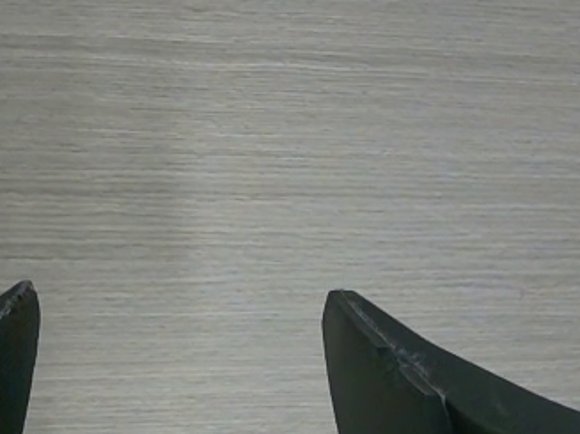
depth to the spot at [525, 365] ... 37.1 centimeters
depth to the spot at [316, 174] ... 33.7 centimeters
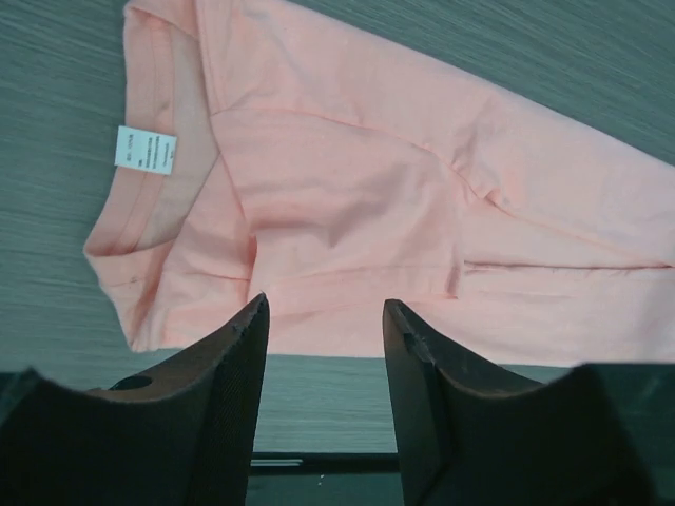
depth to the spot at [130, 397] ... 6.2 centimeters
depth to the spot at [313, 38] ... 29.4 centimeters
